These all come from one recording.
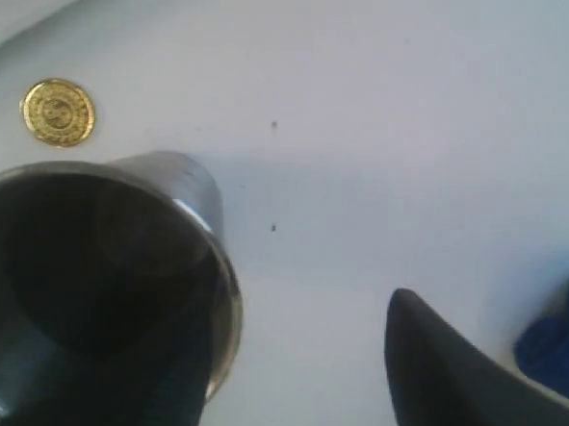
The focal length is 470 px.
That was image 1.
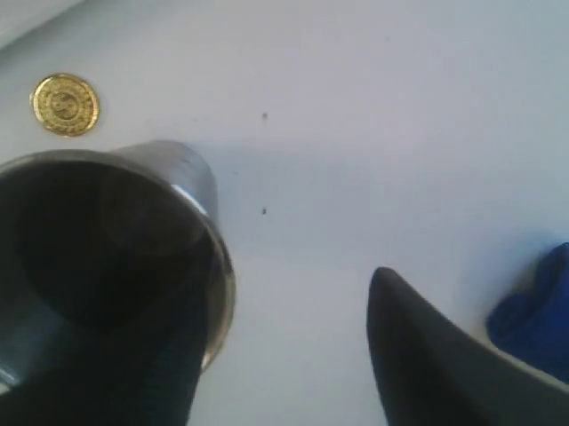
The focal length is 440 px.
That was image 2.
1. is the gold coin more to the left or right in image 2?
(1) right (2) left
2
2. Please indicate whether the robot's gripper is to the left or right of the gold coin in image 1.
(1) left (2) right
2
